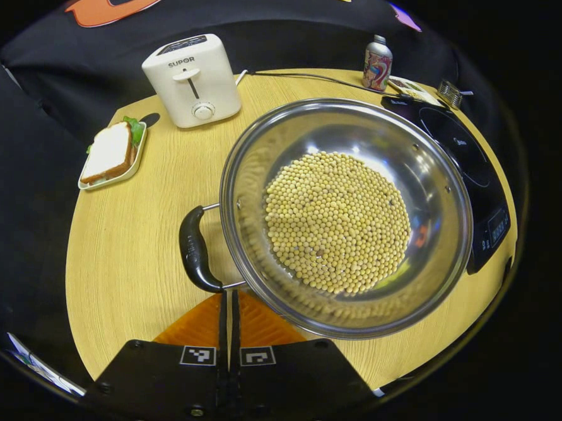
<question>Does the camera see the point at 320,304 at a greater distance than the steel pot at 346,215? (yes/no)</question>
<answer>No.</answer>
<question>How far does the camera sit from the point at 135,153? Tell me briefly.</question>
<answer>Its depth is about 25.6 cm.</answer>
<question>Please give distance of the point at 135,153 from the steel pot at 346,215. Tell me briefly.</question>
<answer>Roughly 33.3 cm in a straight line.</answer>
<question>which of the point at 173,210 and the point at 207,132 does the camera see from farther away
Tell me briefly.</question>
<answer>The more distant is the point at 207,132.</answer>
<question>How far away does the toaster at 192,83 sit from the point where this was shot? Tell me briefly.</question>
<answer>The depth is 20.6 cm.</answer>
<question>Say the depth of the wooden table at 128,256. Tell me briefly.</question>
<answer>Approximately 20.0 cm.</answer>
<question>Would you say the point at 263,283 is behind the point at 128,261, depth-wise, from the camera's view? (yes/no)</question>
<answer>No.</answer>
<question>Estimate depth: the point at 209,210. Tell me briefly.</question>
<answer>About 23.2 cm.</answer>
